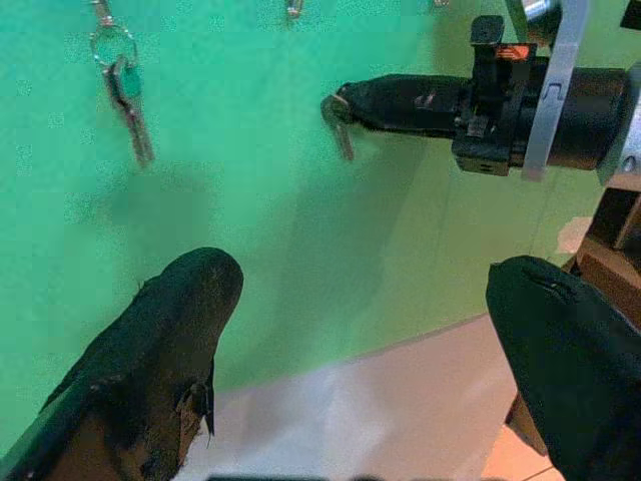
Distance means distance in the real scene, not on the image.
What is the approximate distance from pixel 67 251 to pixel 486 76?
241 millimetres

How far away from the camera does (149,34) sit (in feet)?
0.642

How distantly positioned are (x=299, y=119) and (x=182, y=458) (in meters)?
0.209

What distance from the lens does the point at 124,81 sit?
189mm

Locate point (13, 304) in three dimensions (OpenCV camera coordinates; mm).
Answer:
(-183, 38, 238)

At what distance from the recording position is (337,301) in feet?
1.134

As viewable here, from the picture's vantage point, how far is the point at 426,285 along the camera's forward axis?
1.251 feet

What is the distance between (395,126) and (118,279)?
19.2 cm

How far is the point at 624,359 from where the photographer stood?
0.061 m

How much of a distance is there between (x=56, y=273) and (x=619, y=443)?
0.882ft

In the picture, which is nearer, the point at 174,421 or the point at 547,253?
the point at 174,421

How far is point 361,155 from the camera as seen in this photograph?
278 millimetres

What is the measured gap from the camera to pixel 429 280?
0.379 meters

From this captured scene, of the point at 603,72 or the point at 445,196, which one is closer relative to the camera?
the point at 603,72

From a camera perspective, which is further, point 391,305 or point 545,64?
point 391,305

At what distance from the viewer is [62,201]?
0.220 meters

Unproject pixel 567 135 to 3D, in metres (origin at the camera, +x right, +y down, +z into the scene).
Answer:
(0.107, -0.046, 0.178)
